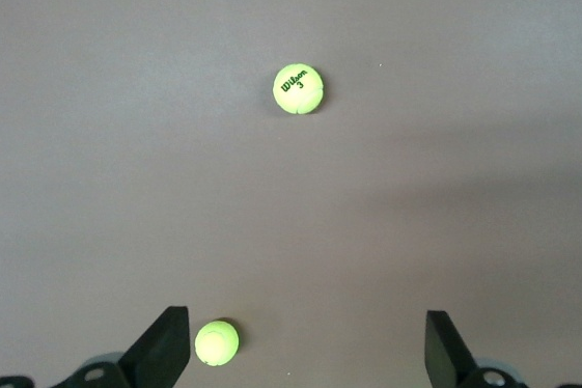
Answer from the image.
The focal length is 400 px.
What lateral and vertical jog brings the TCP onto the line toward the tennis ball seen at 299,83 in cm? No need to be exact. left: 4cm, then up: 16cm
How far does the hand have to reach forward to get level with the tennis ball seen at 299,83 in cm? No need to be exact. ~38cm
